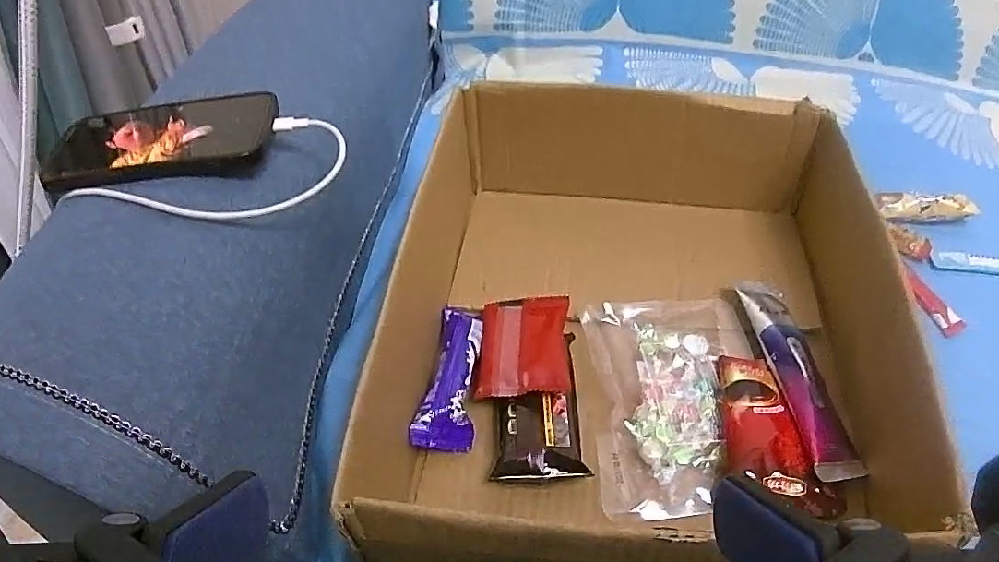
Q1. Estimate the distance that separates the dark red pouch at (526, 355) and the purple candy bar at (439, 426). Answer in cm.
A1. 6.9 cm

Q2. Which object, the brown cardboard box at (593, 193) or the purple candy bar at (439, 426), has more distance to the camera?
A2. the brown cardboard box

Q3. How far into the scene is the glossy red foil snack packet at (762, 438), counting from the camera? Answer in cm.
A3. 36.9 cm

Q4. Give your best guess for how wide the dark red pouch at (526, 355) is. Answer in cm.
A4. 5.0 cm

